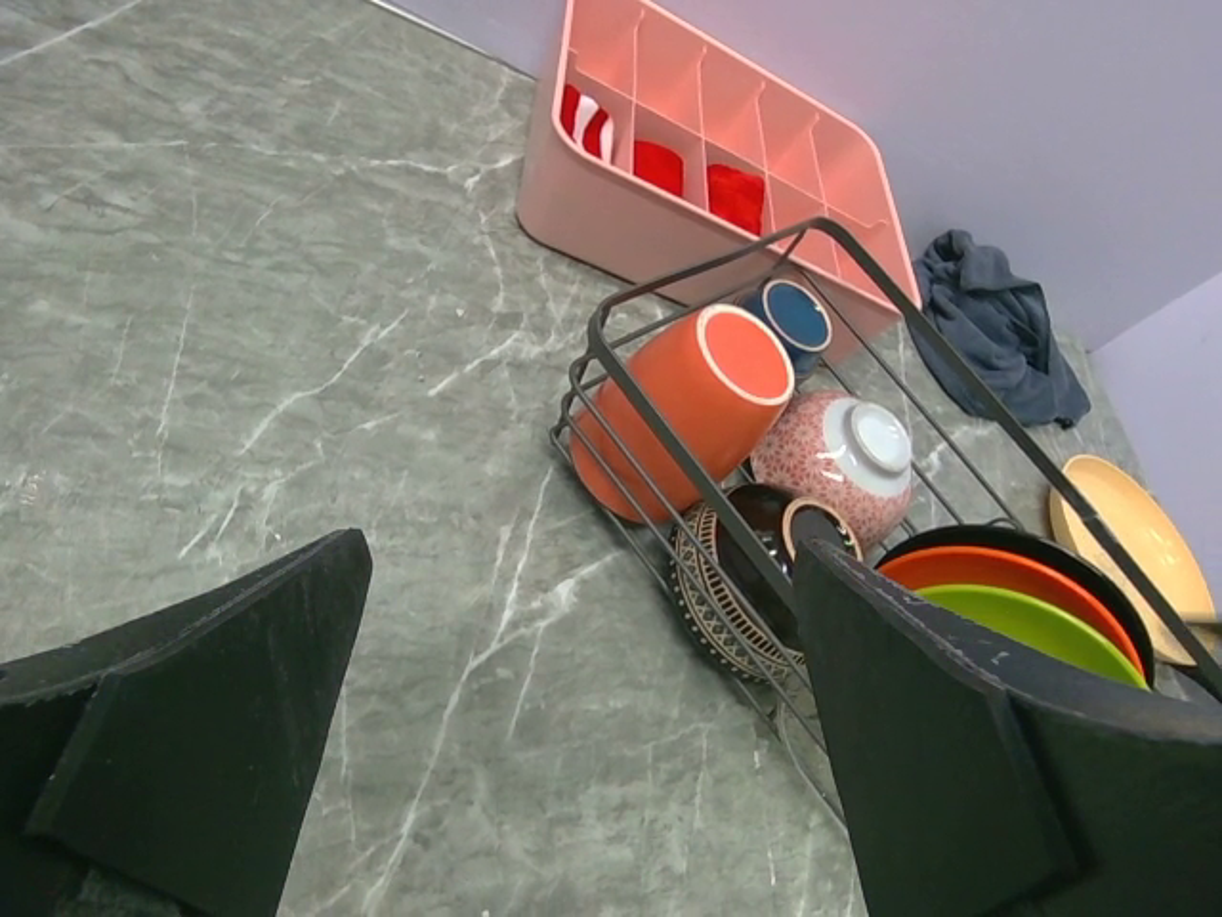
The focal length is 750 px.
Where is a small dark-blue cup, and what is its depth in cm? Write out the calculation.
Pixel: (787, 306)
Opposite edges: (764, 284), (820, 353)
Span in the image = sqrt((820 - 764)^2 + (353 - 284)^2) = 89 px
True span: about 5.0 cm
Distance from the camera = focal length * true span / span in the image = 750 * 5.0 / 89 = 42.1 cm
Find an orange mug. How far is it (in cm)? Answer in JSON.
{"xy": [715, 373], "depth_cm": 33.3}
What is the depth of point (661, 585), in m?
0.423
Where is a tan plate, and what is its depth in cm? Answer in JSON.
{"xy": [1135, 516], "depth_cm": 71.7}
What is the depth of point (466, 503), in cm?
39.0
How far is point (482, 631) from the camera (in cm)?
36.0
